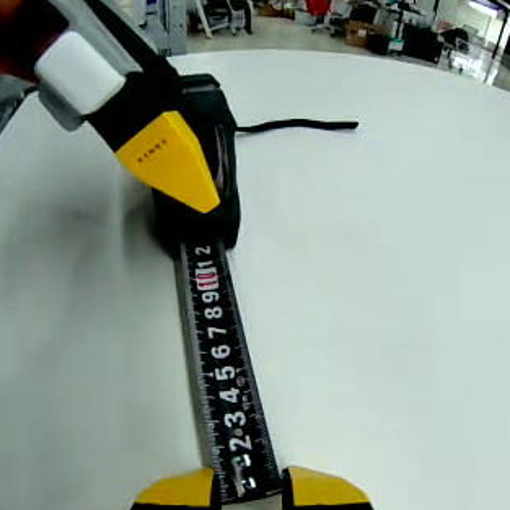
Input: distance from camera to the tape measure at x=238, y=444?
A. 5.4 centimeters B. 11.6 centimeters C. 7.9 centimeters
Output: B. 11.6 centimeters
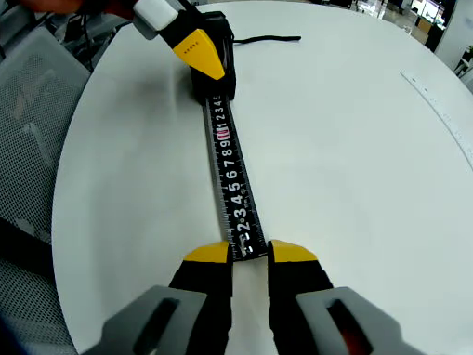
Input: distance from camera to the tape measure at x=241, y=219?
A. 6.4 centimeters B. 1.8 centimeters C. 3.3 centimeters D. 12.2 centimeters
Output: D. 12.2 centimeters
